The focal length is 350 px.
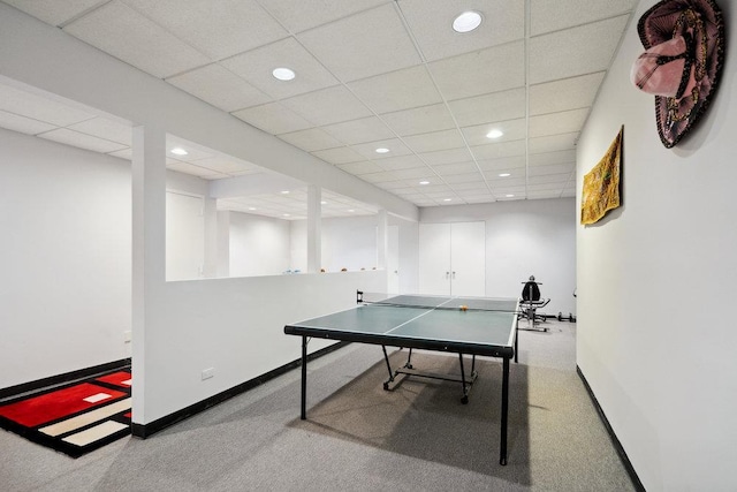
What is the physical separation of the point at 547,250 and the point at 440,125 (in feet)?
18.0

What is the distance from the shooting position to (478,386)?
11.4 feet

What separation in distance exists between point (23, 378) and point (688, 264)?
17.0 feet

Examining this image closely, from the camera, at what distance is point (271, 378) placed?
3.71 metres

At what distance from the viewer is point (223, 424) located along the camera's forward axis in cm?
266

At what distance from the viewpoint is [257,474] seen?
2045 millimetres

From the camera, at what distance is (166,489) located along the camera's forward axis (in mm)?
1911

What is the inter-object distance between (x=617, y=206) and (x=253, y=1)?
246 cm

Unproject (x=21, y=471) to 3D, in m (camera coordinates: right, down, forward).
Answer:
(-2.07, 1.34, 2.07)

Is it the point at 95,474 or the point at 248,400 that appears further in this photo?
the point at 248,400

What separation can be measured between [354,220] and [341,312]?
268 inches

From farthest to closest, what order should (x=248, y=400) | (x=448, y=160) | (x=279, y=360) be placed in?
(x=448, y=160) > (x=279, y=360) > (x=248, y=400)

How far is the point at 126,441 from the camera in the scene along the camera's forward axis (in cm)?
241

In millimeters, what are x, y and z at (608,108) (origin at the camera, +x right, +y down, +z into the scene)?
(1717, -980, 2482)

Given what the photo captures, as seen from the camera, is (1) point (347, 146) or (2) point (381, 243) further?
(2) point (381, 243)

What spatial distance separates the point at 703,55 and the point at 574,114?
7.49 feet

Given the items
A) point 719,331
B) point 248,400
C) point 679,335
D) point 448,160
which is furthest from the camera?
point 448,160

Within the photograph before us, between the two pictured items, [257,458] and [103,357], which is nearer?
[257,458]

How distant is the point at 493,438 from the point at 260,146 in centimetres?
332

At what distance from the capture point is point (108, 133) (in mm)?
3445

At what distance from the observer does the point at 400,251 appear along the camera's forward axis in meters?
9.18

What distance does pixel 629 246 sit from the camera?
6.72 ft

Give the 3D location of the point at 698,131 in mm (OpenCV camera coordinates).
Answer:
(1196, -413, 1258)
